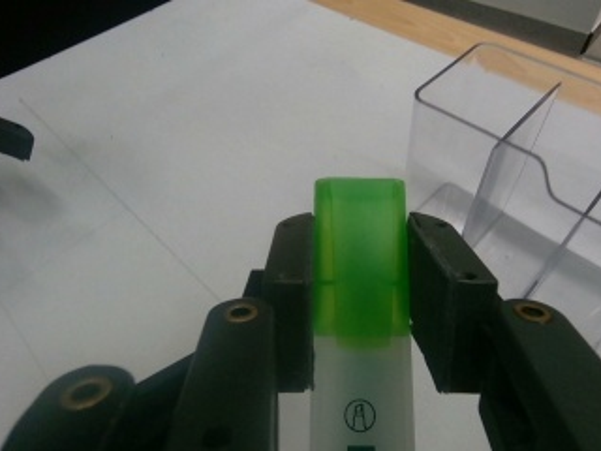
the spot at (x=461, y=339)/the spot at (x=213, y=42) farther from lens:
The spot at (x=213, y=42)
camera depth of the spot at (x=487, y=248):
243mm
depth of the spot at (x=260, y=224):
274mm
depth to the spot at (x=292, y=145):
318mm
less depth (the spot at (x=100, y=155) vs the spot at (x=342, y=393)):
The spot at (x=342, y=393)
